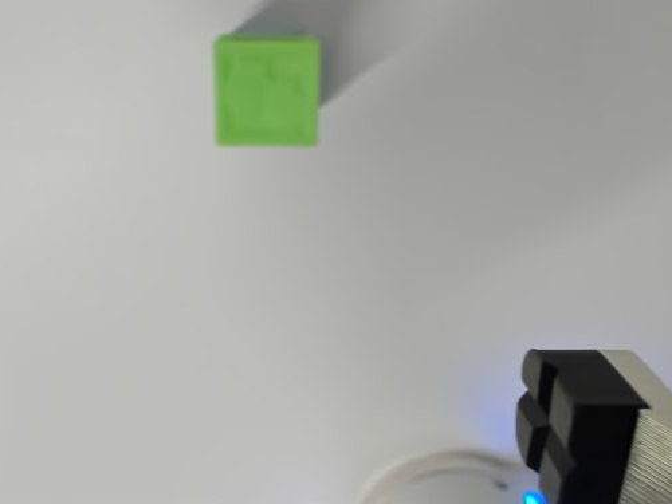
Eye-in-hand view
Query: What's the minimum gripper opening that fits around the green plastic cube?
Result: approx. 52 millimetres
